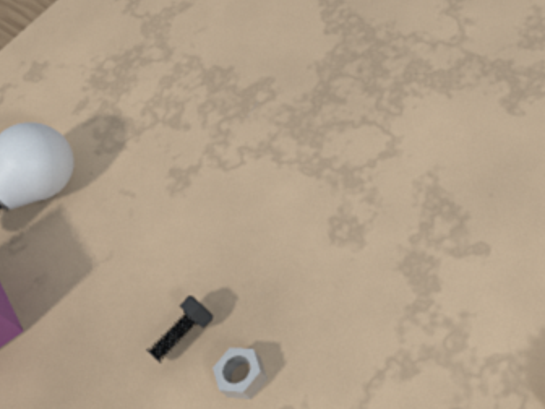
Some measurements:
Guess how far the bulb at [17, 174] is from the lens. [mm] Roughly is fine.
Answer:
375
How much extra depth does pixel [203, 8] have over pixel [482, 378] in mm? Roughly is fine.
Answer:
140
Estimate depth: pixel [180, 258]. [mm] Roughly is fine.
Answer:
361
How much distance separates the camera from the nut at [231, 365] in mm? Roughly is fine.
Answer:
324
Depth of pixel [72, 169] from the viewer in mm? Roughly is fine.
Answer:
391
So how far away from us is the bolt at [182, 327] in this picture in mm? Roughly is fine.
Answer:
334
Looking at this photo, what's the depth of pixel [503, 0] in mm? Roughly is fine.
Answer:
377
